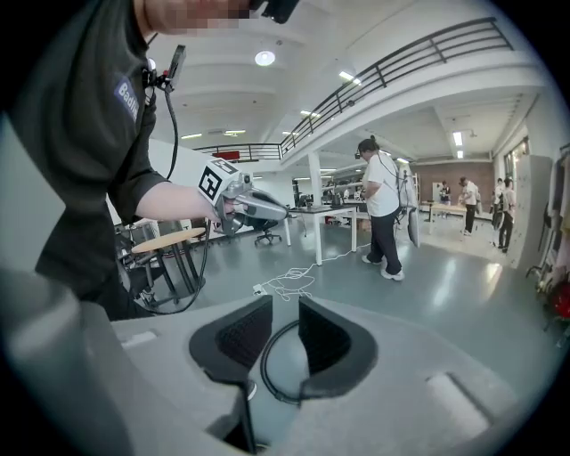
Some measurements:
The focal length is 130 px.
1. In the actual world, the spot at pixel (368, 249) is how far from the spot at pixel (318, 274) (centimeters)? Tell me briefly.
Going straight from the spot at pixel (368, 249) to the spot at pixel (318, 274) covers 113.8cm.
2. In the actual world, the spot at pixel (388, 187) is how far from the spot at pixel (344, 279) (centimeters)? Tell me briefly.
Going straight from the spot at pixel (388, 187) to the spot at pixel (344, 279) covers 115.1cm.
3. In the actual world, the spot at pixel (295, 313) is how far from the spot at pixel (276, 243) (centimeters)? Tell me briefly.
Going straight from the spot at pixel (295, 313) to the spot at pixel (276, 243) covers 215.0cm.
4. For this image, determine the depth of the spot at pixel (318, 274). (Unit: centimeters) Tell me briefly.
Measured from the camera, the spot at pixel (318, 274) is 164.4cm away.
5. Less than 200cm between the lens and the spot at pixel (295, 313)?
yes
